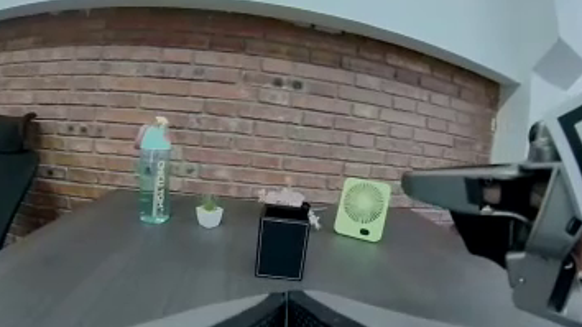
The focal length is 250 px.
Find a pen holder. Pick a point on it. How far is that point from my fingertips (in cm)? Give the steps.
Where the fingertips would meet: at (311, 285), depth ≈ 11.0 cm
Pen holder: at (281, 242), depth ≈ 42.9 cm
Ahead = object depth - fingertip depth = 42.9 - 11.0 = 31.9 cm
Right of the fingertips ≈ -3.0 cm
Down from the fingertips ≈ 7.3 cm
Total distance = √(ahead² + right² + down²) = √(31.9² + (-3.0)² + 7.3²) = 32.9 cm
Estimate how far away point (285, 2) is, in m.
0.717
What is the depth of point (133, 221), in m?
0.585
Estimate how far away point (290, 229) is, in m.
0.428
